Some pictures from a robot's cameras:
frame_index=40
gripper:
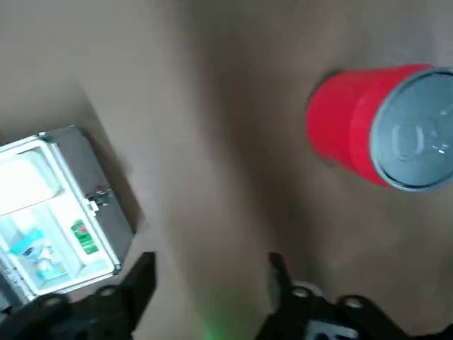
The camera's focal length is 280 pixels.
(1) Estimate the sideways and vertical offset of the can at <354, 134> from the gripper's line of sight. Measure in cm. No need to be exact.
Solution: Right 18 cm, up 8 cm
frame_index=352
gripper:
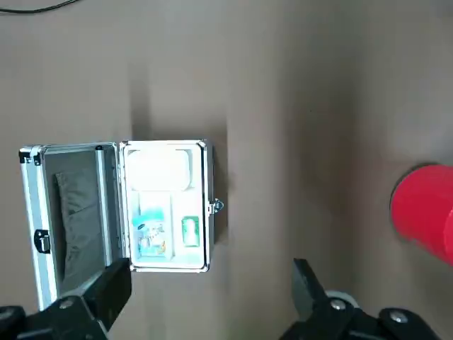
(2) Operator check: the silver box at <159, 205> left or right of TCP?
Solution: Left
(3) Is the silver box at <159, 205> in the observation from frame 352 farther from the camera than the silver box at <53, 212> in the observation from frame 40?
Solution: Yes
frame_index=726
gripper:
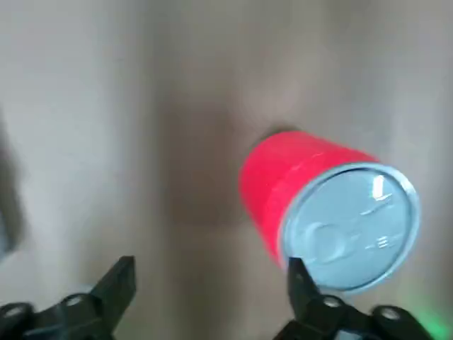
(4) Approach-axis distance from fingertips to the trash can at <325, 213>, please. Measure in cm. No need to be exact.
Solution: 15 cm
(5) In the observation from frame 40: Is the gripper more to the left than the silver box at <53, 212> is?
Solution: No
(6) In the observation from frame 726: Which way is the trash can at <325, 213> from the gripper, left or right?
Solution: Right
